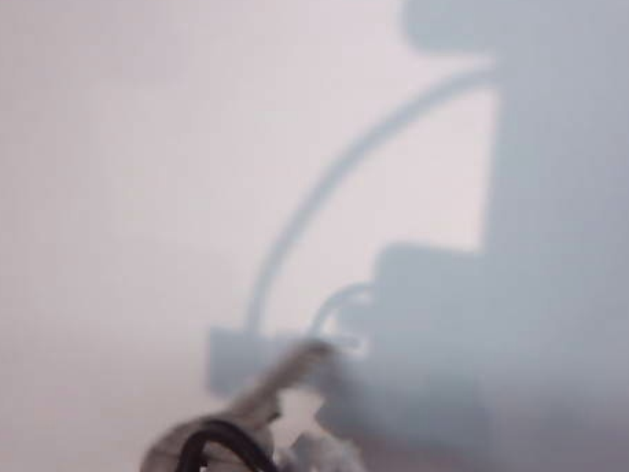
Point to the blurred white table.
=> <91, 109>
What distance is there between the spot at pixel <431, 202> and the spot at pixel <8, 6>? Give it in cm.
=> 13.4
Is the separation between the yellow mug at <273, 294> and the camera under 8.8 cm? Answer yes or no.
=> not found
